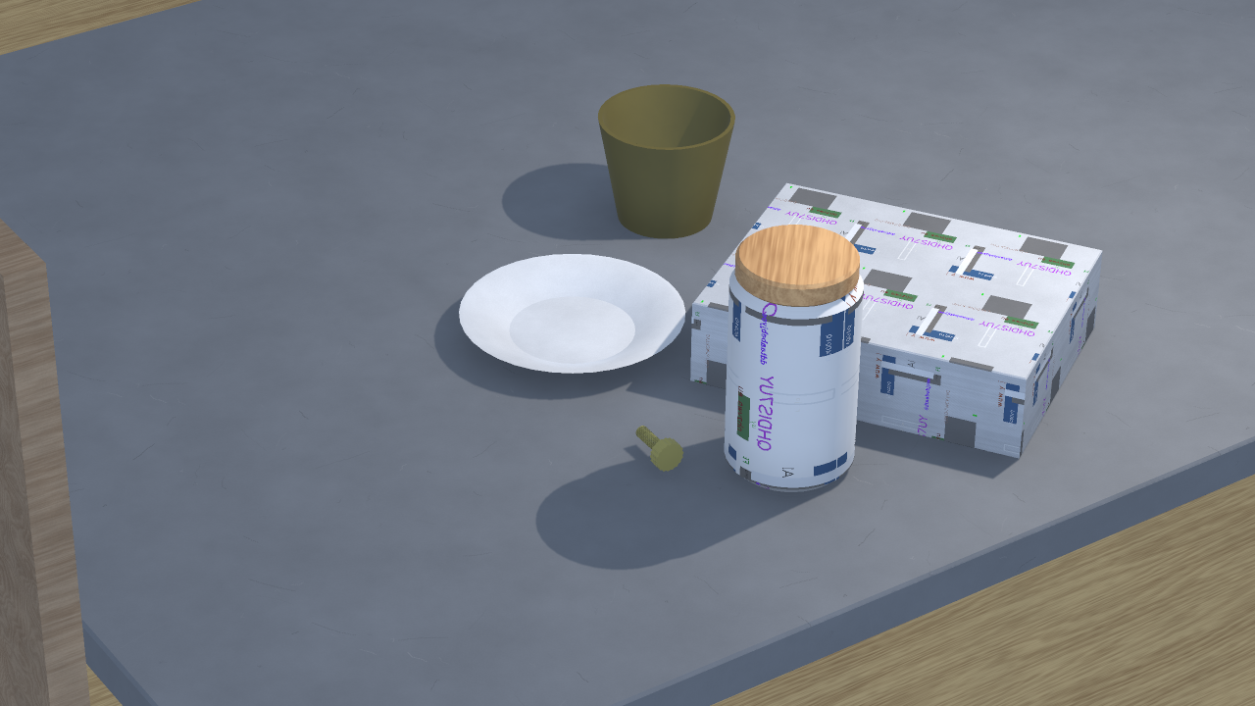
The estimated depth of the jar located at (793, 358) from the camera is one hundred eighty-eight centimetres.
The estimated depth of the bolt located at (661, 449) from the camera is one hundred ninety-four centimetres.
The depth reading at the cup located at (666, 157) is two hundred fourteen centimetres.
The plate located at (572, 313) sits two hundred ten centimetres from the camera.
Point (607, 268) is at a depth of two hundred twelve centimetres.
